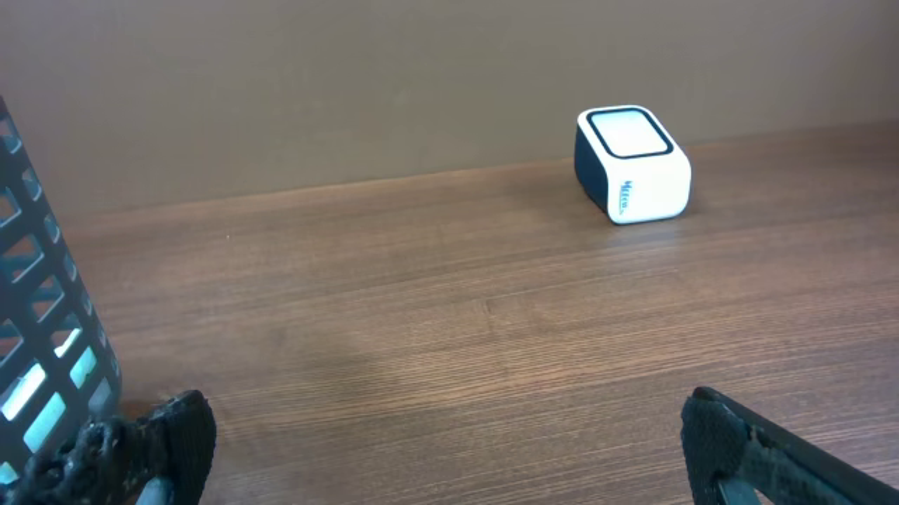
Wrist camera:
Along the gripper's pointing direction, the grey basket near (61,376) lies ahead of the fingertips by 0.096 m.
To bring the tool in line with the grey basket, nudge it left.
